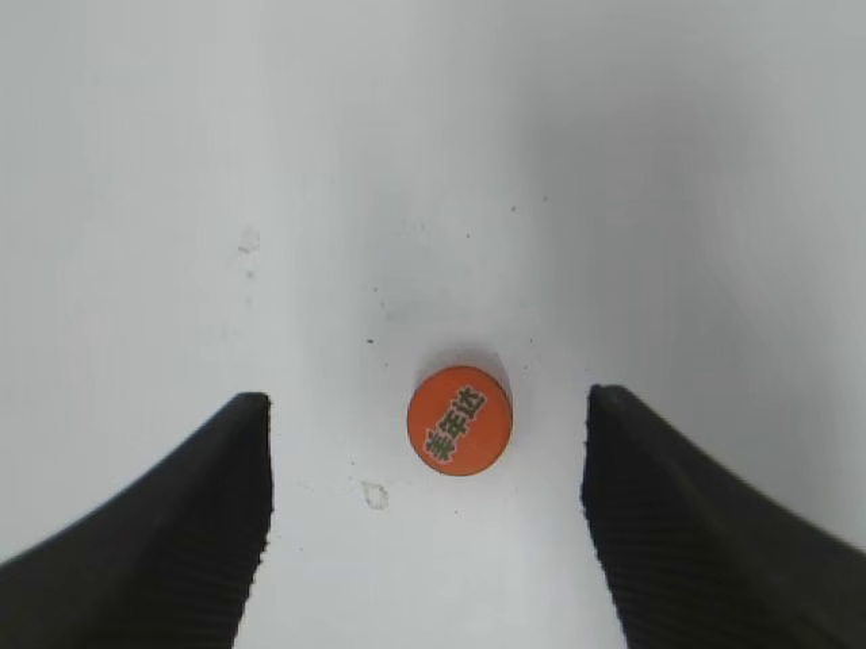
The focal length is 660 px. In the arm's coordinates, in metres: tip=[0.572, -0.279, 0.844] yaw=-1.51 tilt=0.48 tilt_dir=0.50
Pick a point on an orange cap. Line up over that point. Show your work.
Orange cap: at (462, 409)
Where the gripper would land: (469, 399)
Gap right in the image ≈ -0.002 m
Gap up in the image ≈ -0.003 m
Image right, in the arm's axes = (cos(yaw), sin(yaw)) = (cos(-1.51), sin(-1.51)) = (0.061, -0.998)
Image up, in the arm's axes = (-sin(yaw), cos(yaw)) = (0.998, 0.061)
Move = gap right · image right + gap up · image up = -0.002 · (0.061, -0.998) + (-0.003) · (0.998, 0.061) = (-0.003, 0.002) m
Goal = tip + move = (0.572, -0.279) + (-0.003, 0.002) = (0.569, -0.277) m
Length of the move = √((-0.003)² + 0.002²) = 0.004 m
Lined up before moving (within 0.02 m)? 0.004 < 0.02, so yes
